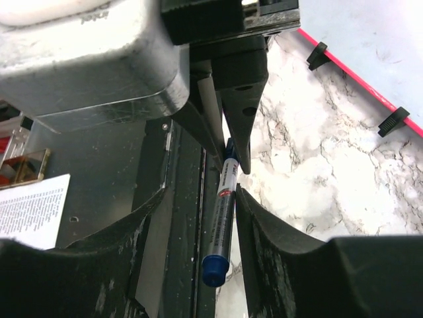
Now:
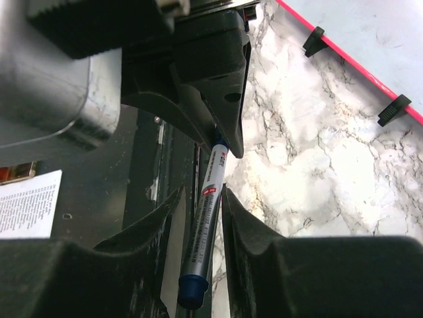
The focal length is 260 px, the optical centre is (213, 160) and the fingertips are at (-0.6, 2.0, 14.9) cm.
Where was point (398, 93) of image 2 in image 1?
[398, 106]
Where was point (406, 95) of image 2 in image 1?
[405, 108]
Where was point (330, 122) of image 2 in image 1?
[332, 132]
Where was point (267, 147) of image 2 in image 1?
[271, 155]
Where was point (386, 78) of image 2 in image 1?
[386, 91]
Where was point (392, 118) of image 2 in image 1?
[391, 129]
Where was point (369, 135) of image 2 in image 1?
[369, 145]
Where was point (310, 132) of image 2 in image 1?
[313, 142]
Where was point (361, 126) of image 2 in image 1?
[362, 136]
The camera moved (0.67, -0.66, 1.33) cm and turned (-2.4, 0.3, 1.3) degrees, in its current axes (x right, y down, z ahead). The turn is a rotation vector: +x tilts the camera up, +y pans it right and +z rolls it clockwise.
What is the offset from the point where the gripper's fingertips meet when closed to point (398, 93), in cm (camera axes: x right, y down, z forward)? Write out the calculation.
In image 1: (398, 106)
Lens distortion: small
Corrected for the turn = (398, 106) rotated by (2.4, -0.3, -1.3) degrees = (396, 91)
Parallax in x = 396 − 398 = -2 px, too small to triangulate
Depth ≈ 27.9 cm
Right of the camera ≈ 20.2 cm
Down from the camera ≈ -7.2 cm
Offset = (right, down, depth) − fingertips = (20.2, -7.2, 27.9) − (-0.6, 2.0, 14.9) = (20.8, -9.2, 13.0) cm
Is that point where the fingertips would close? no
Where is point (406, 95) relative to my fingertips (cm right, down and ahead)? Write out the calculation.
In image 1: (405, 108)
Lens distortion: small
Corrected for the turn = (405, 108) rotated by (2.4, -0.3, -1.3) degrees = (403, 92)
Parallax in x = 403 − 406 = -3 px, too small to triangulate
Depth ≈ 27.4 cm
Right of the camera ≈ 20.7 cm
Down from the camera ≈ -6.9 cm
Offset = (right, down, depth) − fingertips = (20.7, -6.9, 27.4) − (-0.6, 2.0, 14.9) = (21.3, -8.9, 12.5) cm
Is that point where the fingertips would close? no
